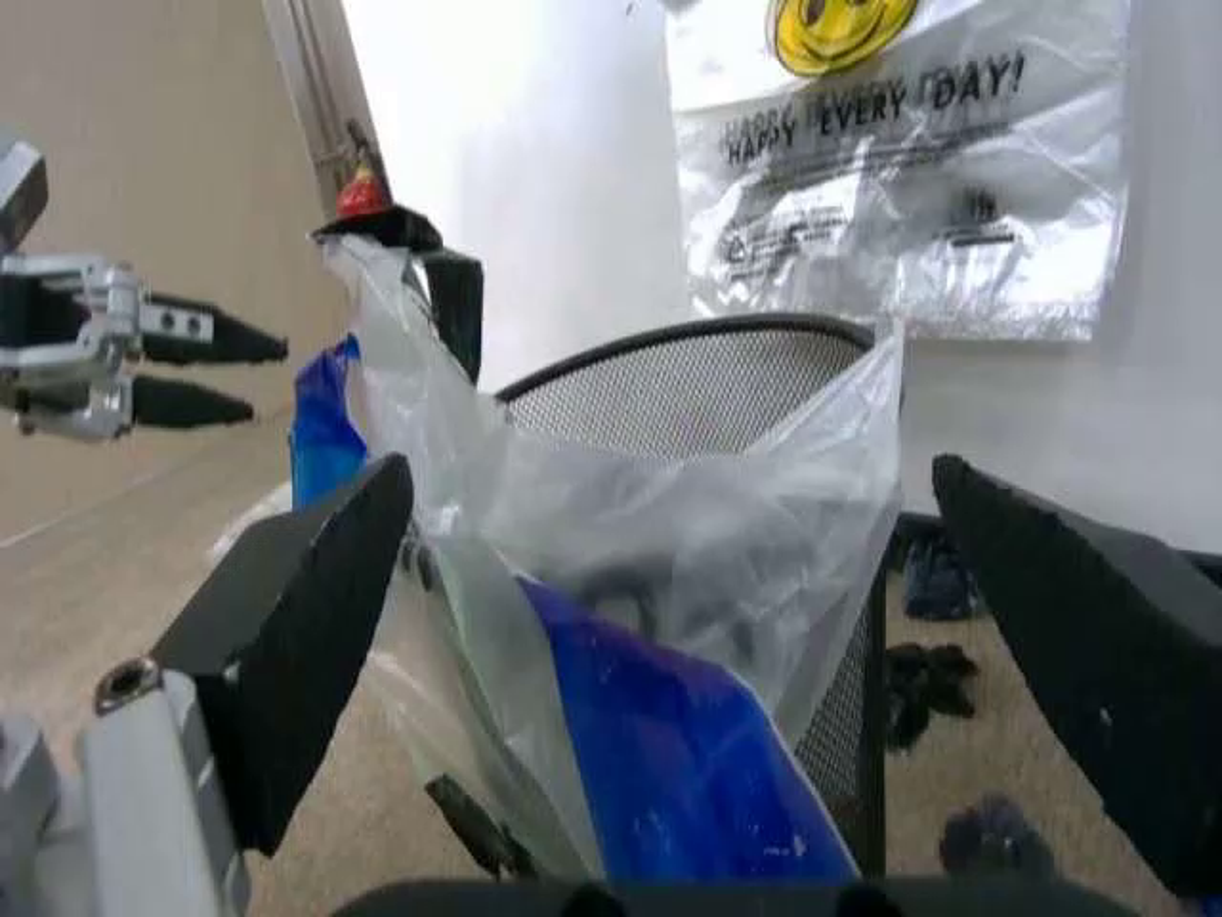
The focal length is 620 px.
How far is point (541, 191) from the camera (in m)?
0.78
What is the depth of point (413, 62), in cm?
87.7
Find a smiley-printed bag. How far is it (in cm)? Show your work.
Location: (909, 161)
Endpoints: (680, 170), (1123, 170)
Size in the image = 1123 − 680 = 443 px
Real size ≈ 31.9 cm
Depth = focal length × real size ÷ size in the image = 620 × 31.9 ÷ 443 = 44.6 cm
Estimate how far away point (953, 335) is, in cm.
43.3
